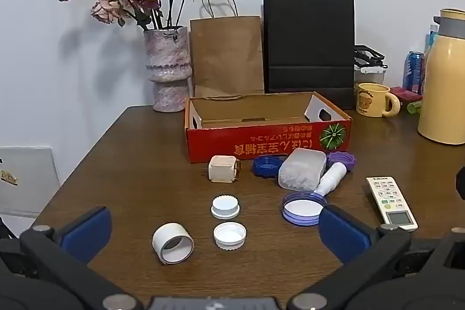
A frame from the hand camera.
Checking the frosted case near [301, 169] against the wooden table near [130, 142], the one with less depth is the frosted case.
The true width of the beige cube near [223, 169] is 5.0 cm.
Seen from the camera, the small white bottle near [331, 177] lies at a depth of 49.7 cm.
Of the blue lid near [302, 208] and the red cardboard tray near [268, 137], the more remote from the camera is the red cardboard tray.
